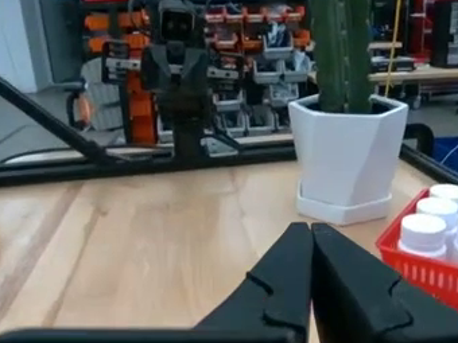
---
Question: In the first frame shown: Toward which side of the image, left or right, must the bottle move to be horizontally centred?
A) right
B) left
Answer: B) left

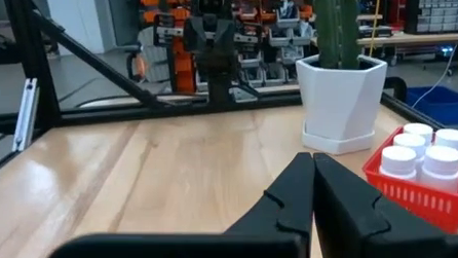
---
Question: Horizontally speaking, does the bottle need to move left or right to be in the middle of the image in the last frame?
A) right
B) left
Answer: B) left

